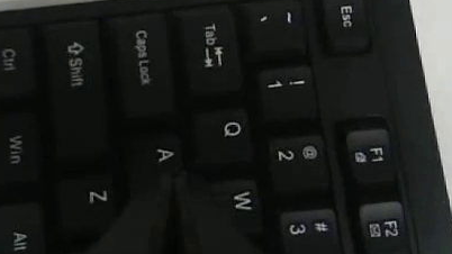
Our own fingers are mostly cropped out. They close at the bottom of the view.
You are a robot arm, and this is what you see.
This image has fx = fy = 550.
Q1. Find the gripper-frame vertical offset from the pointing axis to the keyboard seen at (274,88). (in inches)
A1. up: 0.8

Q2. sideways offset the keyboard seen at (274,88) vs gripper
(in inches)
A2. right: 1.1

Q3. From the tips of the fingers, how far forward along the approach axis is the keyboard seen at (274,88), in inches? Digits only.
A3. 1.6

